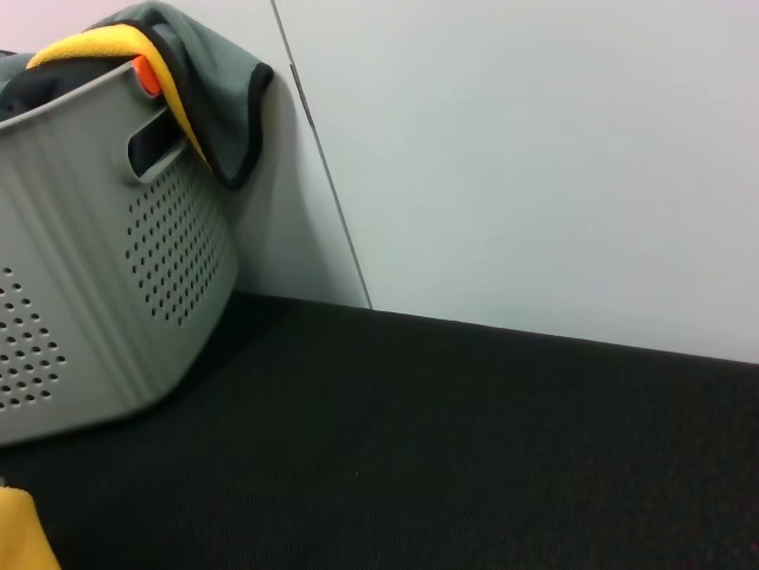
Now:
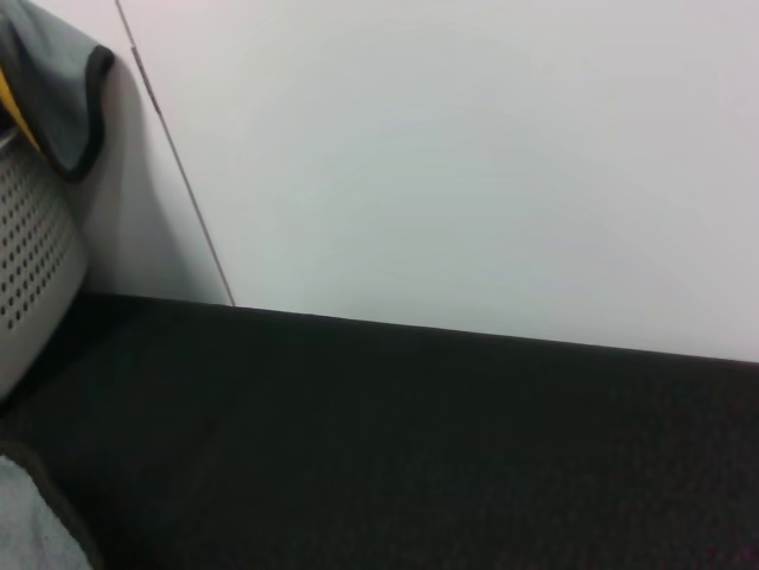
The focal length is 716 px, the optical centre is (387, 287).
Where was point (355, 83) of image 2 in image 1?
[507, 94]
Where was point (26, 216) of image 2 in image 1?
[192, 222]
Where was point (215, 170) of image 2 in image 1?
[362, 179]
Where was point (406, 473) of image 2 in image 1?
[561, 480]
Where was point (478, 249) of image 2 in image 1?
[627, 259]
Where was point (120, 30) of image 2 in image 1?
[280, 48]
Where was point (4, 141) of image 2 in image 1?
[176, 153]
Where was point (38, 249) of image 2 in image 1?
[202, 252]
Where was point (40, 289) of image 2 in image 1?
[204, 288]
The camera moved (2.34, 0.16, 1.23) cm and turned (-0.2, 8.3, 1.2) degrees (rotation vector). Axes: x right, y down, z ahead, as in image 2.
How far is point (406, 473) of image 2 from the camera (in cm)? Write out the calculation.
In image 1: (561, 480)
Lens distortion: small
Without the rotation = (561, 480) rotated by (0.2, -8.3, -1.2) degrees = (458, 470)
Disparity in x = 458 - 406 = 52 px
Pixels from centre = 458 - 387 = 71 px
Depth = (focal length × move right - pixels from centre × move ahead) / disparity = (716 × 2.34 - 71 × 1.23) / 52 = (1675.44 - 87.33) / 52 = 1588.11 / 52 = 30.5 cm
